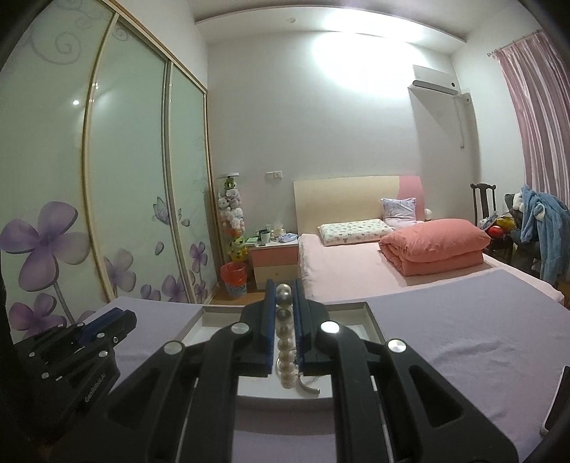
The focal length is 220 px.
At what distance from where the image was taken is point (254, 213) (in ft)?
7.407

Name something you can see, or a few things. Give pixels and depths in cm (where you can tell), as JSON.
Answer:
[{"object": "tray", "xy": [372, 315], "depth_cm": 32.0}, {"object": "pearl bracelet", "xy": [285, 342]}]

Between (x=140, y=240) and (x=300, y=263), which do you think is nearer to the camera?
(x=140, y=240)

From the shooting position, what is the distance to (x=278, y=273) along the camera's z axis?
6.629 ft

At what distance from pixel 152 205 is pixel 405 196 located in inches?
90.99

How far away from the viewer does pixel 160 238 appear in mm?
1288

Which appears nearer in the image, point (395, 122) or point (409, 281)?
point (409, 281)

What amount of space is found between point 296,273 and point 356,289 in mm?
987

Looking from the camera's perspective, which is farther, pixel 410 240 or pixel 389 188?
pixel 389 188

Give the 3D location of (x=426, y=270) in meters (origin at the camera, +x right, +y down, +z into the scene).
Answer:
(0.798, 0.213, 1.035)

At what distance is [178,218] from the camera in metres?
1.477

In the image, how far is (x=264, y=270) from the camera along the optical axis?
2.035m

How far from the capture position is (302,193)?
2148mm

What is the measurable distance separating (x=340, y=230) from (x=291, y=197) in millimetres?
630

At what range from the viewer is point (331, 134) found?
2.069 m

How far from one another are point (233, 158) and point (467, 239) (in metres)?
2.173

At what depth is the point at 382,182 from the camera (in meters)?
2.073

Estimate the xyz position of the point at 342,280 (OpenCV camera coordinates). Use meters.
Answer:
(0.324, 0.265, 1.165)
